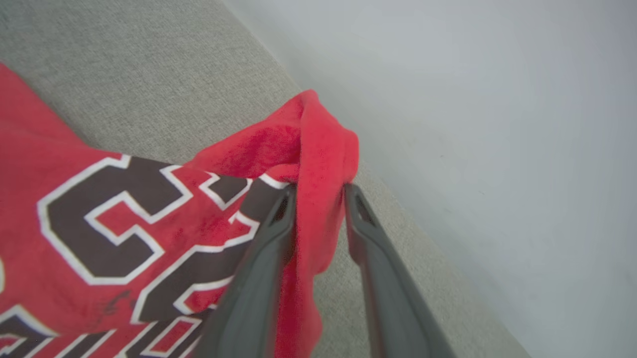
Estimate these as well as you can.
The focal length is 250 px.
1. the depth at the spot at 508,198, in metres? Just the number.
0.307
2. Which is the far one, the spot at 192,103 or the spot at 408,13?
spot at 408,13
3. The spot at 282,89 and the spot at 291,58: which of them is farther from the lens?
spot at 291,58
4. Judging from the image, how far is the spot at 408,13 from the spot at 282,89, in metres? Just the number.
0.163
